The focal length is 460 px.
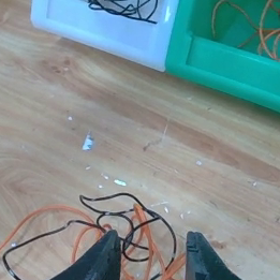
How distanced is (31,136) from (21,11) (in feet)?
0.473

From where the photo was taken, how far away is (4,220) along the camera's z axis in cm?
30.7

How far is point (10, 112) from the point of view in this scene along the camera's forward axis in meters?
0.363

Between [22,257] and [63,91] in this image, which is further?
[63,91]

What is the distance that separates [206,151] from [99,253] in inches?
8.00

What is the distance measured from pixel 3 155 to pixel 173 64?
13.7 cm

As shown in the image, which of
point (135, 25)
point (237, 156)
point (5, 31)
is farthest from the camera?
point (5, 31)

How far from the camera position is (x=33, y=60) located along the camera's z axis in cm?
39.1

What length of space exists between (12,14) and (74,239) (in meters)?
0.235

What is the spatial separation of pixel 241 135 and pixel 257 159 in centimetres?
2.2

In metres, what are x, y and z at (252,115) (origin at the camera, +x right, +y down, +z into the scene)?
(0.080, -0.017, 0.324)

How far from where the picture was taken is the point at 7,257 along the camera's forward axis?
291mm

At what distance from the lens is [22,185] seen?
32.1 centimetres

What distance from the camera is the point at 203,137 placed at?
31.9 centimetres

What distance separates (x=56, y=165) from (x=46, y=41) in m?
0.127

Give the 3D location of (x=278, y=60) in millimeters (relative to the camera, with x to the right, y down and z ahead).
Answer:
(91, -52, 303)

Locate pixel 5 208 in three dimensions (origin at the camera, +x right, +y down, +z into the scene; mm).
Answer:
(-89, 47, 313)

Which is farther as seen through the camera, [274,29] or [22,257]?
[274,29]

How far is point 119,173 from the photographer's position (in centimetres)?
31.4

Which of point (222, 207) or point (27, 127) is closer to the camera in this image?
point (222, 207)

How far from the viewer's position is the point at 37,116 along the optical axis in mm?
356

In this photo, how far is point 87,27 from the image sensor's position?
348mm

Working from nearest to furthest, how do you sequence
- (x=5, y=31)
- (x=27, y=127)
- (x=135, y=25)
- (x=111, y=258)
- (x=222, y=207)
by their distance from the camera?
(x=111, y=258)
(x=222, y=207)
(x=135, y=25)
(x=27, y=127)
(x=5, y=31)
